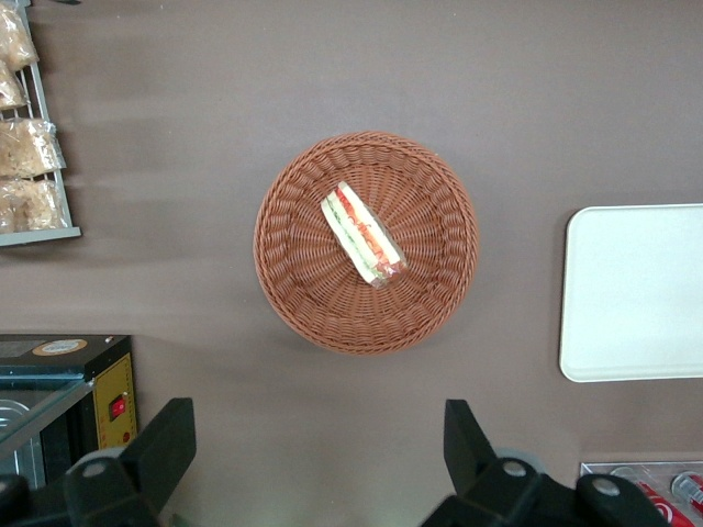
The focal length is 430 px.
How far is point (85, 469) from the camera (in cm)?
10.4
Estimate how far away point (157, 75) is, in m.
0.566
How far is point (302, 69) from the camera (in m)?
0.569
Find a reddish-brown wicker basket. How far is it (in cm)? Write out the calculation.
Location: (296, 287)
Opposite edges: (286, 323), (445, 164)
Span in pixels = sqrt((445 - 286)^2 + (323 - 164)^2) = 225 px
Physical span: about 29.2 cm
Distance = focal length * physical span / span in pixels = 430 * 29.2 / 225 = 55.8 cm
